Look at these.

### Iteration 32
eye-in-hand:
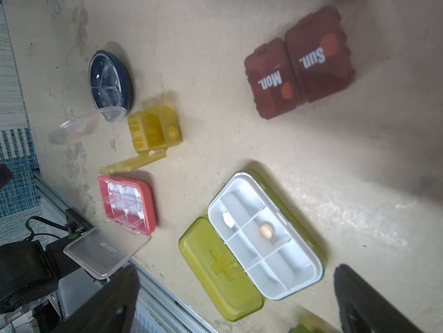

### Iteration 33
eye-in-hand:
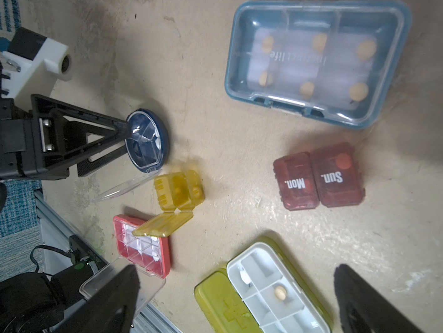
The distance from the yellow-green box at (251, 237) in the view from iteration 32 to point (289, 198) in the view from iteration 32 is 42 mm.
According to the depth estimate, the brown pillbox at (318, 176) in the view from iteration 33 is 146 mm from the camera.
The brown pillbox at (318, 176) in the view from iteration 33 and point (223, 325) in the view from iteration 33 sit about 215 mm from each other.
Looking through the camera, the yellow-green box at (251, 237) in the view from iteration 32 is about 171 mm away.
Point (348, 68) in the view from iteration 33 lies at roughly 134 mm from the camera.
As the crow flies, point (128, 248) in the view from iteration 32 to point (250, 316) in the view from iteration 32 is 161 mm.
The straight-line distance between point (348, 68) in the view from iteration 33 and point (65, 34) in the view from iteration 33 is 433 mm.
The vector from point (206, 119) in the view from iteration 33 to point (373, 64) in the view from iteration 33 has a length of 149 mm.
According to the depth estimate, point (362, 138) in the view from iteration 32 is 123 mm from the camera.
